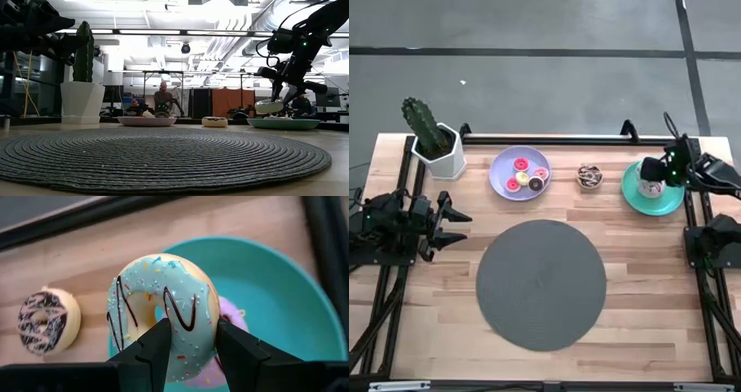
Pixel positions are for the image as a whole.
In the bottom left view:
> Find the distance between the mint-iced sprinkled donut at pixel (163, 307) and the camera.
10.4 centimetres
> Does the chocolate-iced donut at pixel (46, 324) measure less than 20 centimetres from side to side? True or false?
true
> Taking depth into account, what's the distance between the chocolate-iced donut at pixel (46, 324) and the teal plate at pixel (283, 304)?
26.0 centimetres
